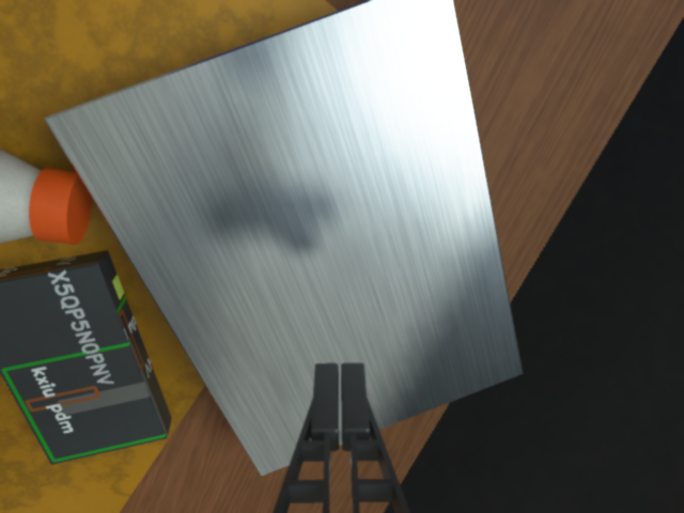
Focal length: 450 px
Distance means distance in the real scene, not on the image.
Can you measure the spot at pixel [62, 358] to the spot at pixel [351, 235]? around 6.1 inches
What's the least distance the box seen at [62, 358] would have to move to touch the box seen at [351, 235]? around 0.9 inches
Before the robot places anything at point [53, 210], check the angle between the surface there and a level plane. around 13°
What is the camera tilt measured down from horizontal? around 65°
